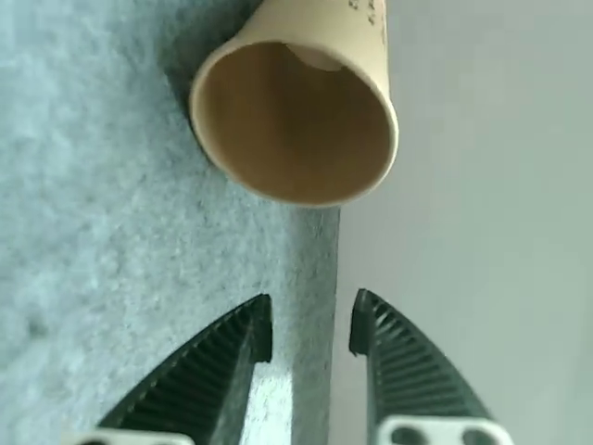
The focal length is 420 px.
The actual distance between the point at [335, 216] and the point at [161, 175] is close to 21.8 cm.
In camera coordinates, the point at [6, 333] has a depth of 10.5 cm.
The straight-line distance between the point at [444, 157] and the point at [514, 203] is 6.0 cm.
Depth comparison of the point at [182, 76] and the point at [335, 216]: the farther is the point at [335, 216].
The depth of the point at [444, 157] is 31.6 cm.
